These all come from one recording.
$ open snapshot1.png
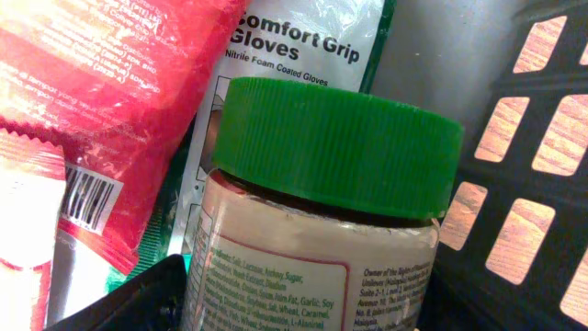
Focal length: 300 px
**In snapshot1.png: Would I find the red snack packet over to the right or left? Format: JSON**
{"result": "left"}

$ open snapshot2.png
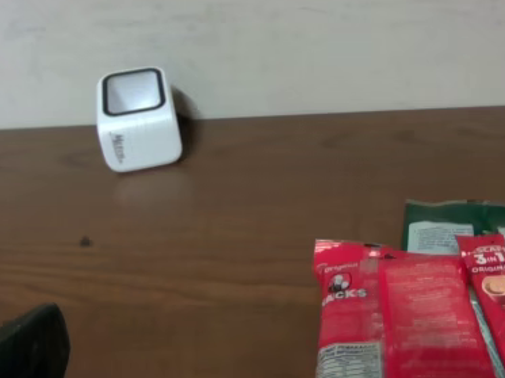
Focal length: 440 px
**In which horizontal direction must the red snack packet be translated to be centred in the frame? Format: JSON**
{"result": "left"}

